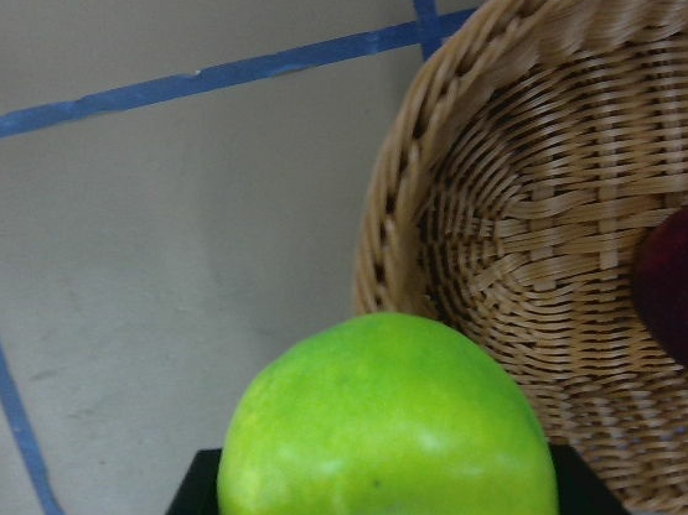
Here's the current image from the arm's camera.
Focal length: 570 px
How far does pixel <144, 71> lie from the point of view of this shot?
25.2 centimetres.
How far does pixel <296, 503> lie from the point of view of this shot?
11.3 centimetres.
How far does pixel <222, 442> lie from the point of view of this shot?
29.6 centimetres.
